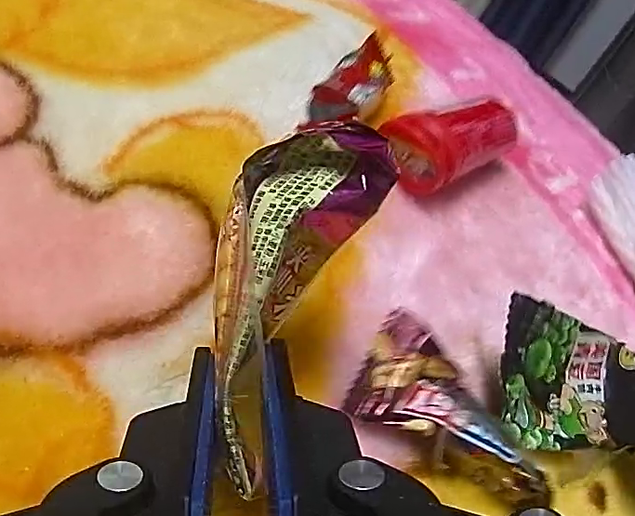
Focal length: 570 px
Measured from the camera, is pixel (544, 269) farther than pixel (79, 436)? yes
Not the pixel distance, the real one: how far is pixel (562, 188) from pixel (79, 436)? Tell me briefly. 296 mm or so.
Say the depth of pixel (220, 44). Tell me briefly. I'd estimate 241 mm.
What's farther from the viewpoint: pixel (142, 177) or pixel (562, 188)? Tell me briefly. Pixel (562, 188), it's more distant.
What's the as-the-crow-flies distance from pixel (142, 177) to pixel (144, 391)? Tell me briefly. I get 72 mm.
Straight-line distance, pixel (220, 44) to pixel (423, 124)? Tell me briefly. About 97 mm apart.
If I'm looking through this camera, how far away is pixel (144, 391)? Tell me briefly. Estimated at 129 mm.
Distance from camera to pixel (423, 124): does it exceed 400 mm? no
